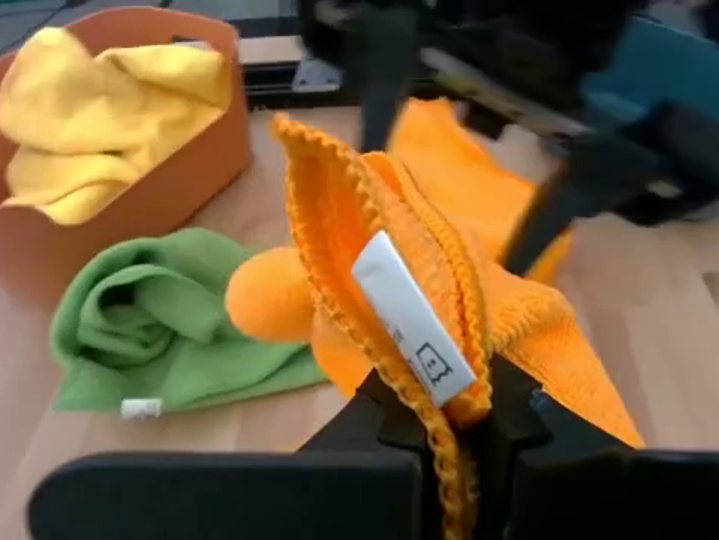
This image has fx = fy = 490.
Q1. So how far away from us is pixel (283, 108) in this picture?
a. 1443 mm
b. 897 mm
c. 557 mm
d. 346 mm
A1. c. 557 mm

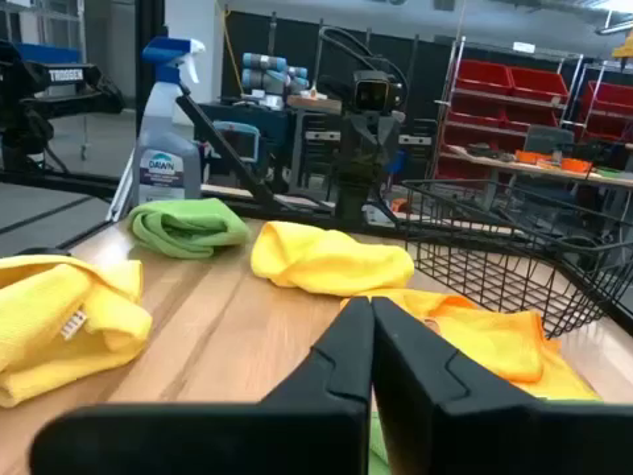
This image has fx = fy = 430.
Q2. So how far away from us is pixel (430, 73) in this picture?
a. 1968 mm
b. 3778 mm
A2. b. 3778 mm

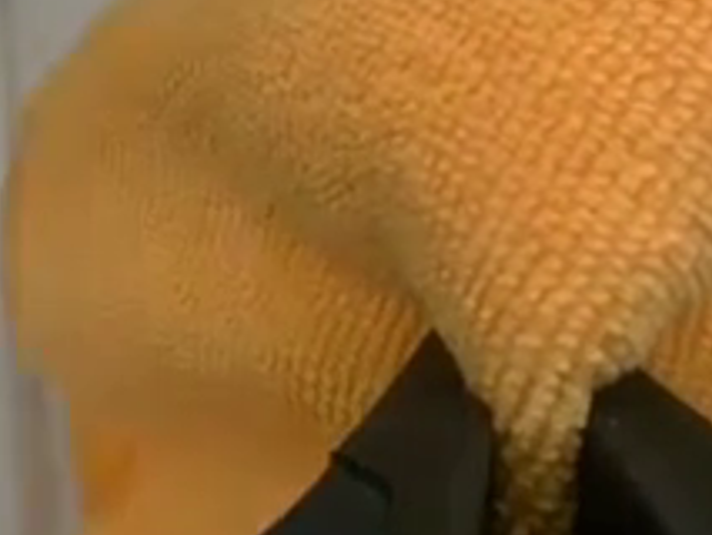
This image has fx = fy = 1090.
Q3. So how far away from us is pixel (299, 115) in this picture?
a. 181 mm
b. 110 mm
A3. b. 110 mm

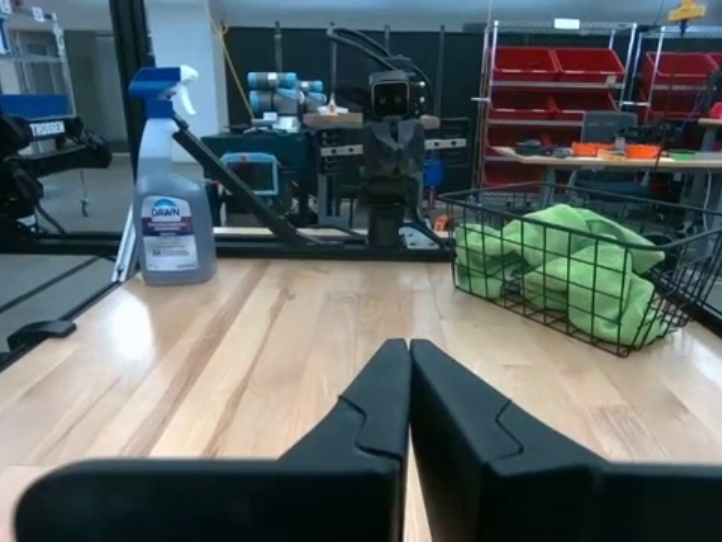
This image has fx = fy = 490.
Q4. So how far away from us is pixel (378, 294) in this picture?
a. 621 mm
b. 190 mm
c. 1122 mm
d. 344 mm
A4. a. 621 mm

